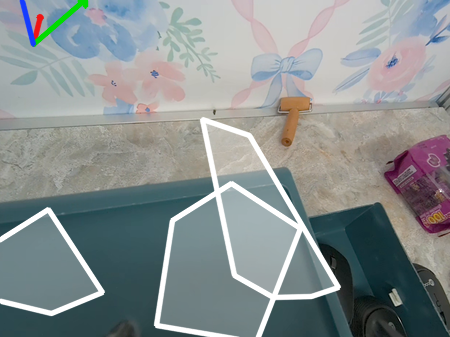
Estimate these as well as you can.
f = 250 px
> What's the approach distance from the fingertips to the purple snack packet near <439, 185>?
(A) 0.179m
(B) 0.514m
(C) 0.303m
(C) 0.303m
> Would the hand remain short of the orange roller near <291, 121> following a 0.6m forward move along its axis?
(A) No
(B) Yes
(A) No
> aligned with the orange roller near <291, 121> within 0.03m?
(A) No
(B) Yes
(A) No
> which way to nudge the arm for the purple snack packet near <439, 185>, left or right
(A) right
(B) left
(A) right
